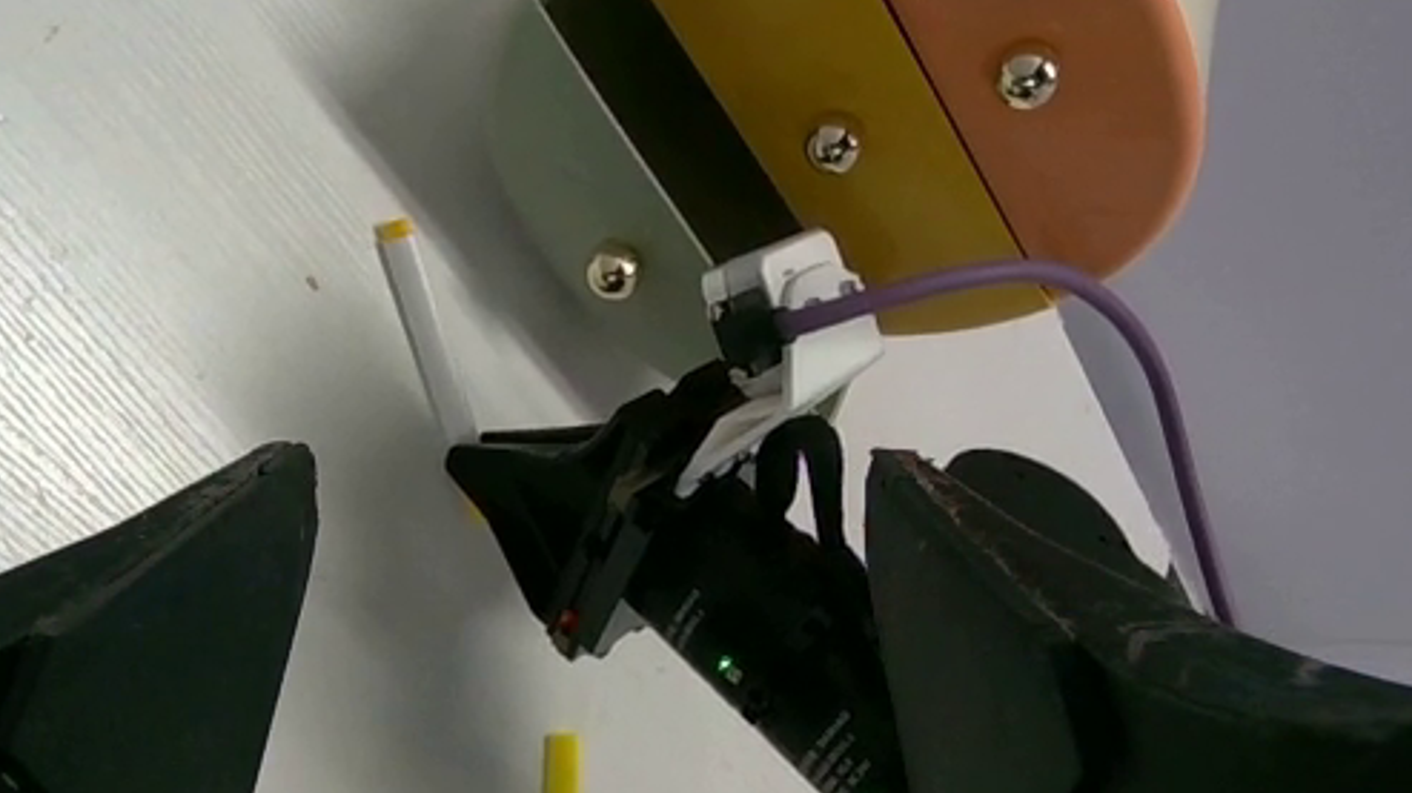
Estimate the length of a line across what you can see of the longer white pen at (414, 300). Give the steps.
True size ≈ 8.9 cm
Edges: (390, 222), (460, 443)
Apparent size = √((460 - 390)² + (443 - 222)²) = 232 px
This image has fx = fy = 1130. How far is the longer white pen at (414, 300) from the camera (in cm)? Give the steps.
Distance from the camera = focal length · true size / apparent size = 1130 · 8.9 / 232 = 43.3 cm
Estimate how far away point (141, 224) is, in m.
0.36
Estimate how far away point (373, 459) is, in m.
0.41
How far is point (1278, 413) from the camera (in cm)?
88.2
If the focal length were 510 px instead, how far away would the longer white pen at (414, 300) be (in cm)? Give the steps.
Distance from the camera = focal length · true size / apparent size = 510 · 8.9 / 232 = 19.6 cm
